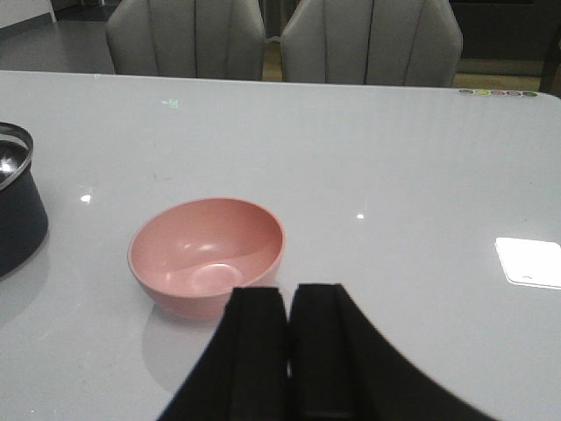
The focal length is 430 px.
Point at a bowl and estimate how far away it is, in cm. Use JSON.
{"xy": [205, 247], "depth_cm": 42.4}
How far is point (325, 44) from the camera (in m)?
1.22
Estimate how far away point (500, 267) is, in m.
0.43
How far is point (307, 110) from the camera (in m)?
0.76
